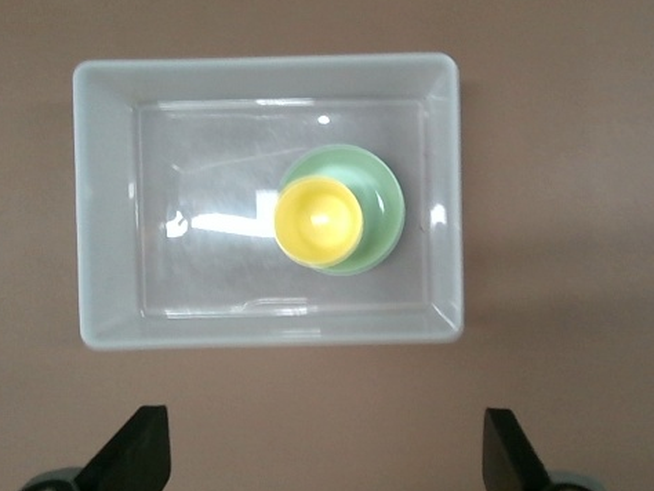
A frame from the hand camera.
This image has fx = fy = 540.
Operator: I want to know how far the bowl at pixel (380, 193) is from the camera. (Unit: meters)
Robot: 0.509 m.
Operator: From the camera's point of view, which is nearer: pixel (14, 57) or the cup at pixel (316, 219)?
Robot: The cup at pixel (316, 219).
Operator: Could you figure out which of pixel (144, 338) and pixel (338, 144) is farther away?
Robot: Pixel (338, 144).
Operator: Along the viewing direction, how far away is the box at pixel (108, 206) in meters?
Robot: 0.502 m.
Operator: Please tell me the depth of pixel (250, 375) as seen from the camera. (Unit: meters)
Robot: 0.553 m.
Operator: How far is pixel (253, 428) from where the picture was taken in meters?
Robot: 0.554 m.
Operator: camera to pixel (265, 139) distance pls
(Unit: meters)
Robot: 0.546 m.
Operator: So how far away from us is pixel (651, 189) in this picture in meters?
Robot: 0.529 m.
